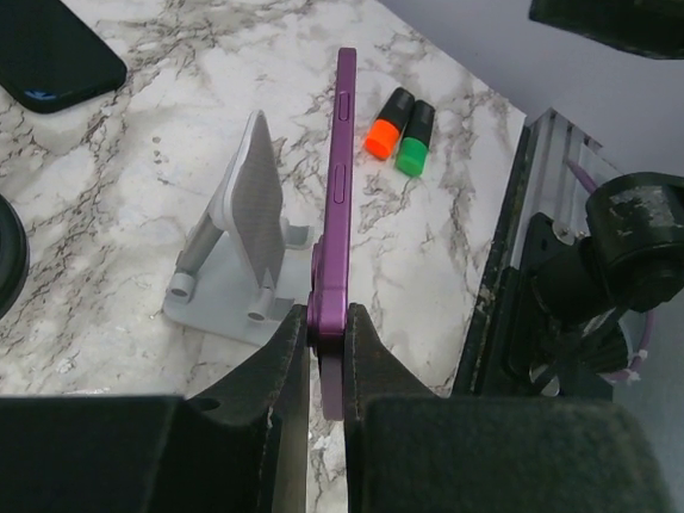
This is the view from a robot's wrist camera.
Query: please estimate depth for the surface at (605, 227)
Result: 33.3 cm.
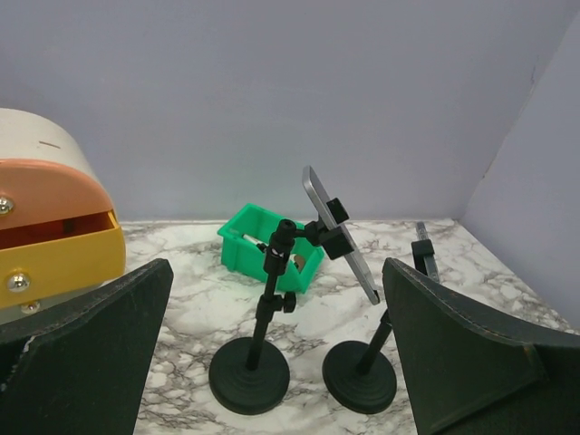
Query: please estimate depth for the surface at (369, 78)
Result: 69.6 cm.
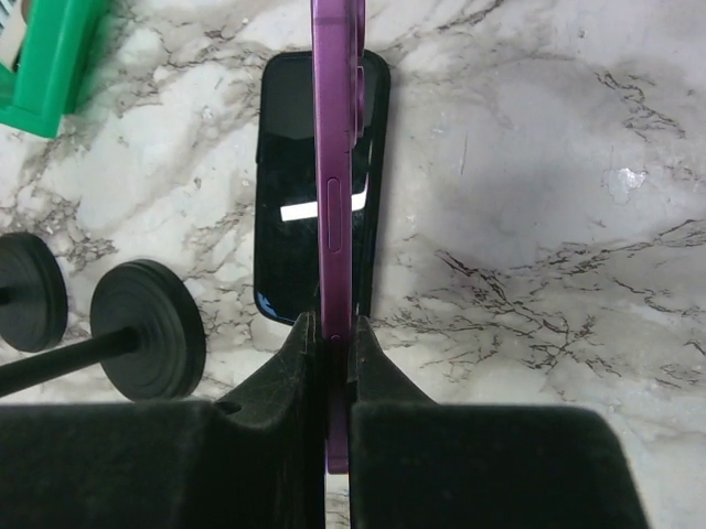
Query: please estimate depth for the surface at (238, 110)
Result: 26.5 cm.
